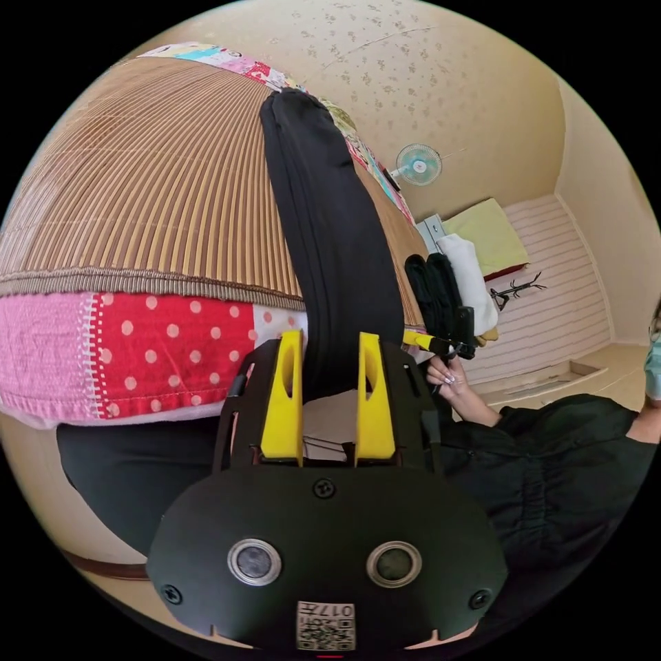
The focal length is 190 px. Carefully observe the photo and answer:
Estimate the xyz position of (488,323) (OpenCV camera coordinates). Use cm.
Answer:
(58.7, -5.3, 60.1)

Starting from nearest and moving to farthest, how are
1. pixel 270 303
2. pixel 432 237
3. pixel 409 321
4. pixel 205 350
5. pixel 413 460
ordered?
pixel 413 460 < pixel 205 350 < pixel 270 303 < pixel 409 321 < pixel 432 237

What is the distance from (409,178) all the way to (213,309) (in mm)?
1914

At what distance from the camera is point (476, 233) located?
1.87 metres

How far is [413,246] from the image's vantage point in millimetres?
962

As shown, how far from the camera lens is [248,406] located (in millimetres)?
75

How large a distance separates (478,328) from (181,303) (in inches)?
30.13

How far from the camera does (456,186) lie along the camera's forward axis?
1.58 meters

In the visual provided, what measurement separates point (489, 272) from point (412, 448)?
2.76 m

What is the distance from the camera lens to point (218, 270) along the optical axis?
13.2 centimetres

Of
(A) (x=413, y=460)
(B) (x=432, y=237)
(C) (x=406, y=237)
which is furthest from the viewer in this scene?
(B) (x=432, y=237)

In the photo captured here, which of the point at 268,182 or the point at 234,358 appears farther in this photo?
the point at 268,182

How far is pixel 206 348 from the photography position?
0.12 meters

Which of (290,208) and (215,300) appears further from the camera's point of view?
(290,208)

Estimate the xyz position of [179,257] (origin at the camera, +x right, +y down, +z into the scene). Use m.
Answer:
(-0.114, -0.059, 0.109)

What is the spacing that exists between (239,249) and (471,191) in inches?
113.13

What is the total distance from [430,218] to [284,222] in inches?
103.59

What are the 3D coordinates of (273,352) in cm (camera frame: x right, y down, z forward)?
(-3.3, 0.8, 10.1)

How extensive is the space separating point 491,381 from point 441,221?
2270 millimetres

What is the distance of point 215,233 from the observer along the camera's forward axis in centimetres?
13.4

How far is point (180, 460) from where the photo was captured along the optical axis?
0.10 meters

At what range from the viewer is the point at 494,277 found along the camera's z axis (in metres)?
1.98

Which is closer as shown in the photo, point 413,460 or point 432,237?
point 413,460
